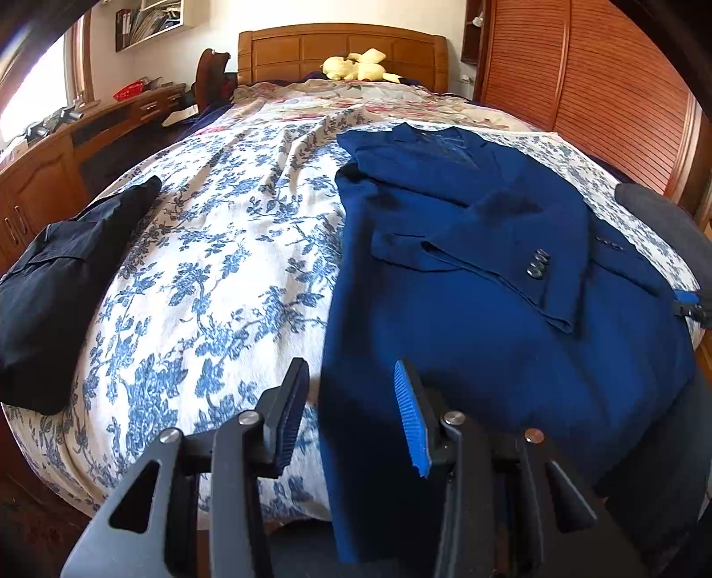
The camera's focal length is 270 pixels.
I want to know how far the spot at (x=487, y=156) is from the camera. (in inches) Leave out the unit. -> 18.4
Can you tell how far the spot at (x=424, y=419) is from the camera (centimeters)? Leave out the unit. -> 7.7
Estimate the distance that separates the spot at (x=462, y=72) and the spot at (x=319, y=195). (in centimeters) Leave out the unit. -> 216.8
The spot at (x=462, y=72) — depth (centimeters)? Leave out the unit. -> 145.6
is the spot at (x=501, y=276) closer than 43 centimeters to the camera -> yes
